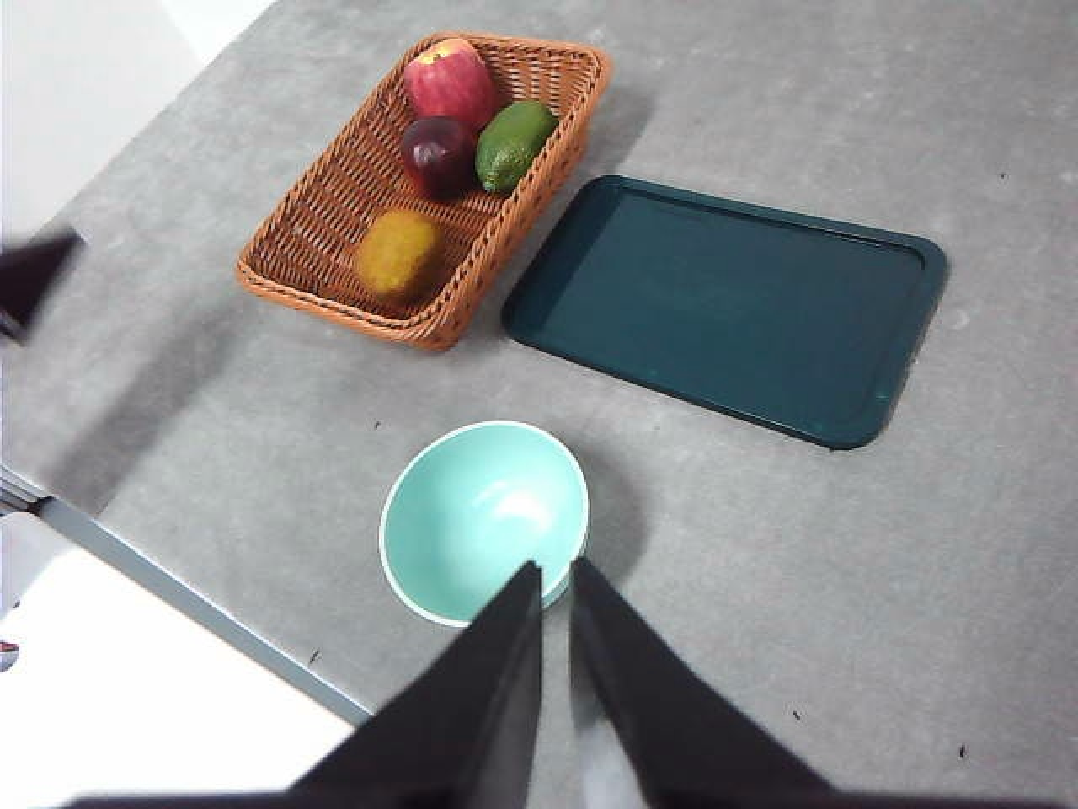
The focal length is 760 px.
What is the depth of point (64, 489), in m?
0.575
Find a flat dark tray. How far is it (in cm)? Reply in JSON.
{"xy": [726, 304], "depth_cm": 51.2}
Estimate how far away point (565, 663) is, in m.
0.420
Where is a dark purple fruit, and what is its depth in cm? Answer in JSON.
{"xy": [438, 155], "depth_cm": 57.5}
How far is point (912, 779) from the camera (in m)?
0.352
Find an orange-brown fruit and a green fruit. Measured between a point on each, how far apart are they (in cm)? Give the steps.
Orange-brown fruit: at (400, 251), depth ≈ 54.1 cm
Green fruit: at (514, 145), depth ≈ 56.4 cm
Offset in the image plane ≈ 11.6 cm
Depth offset = 56.4 - 54.1 = 2.3 cm
Total distance = √(offset in the image plane² + depth offset²) = √(11.6² + 2.3²) = 11.8 cm
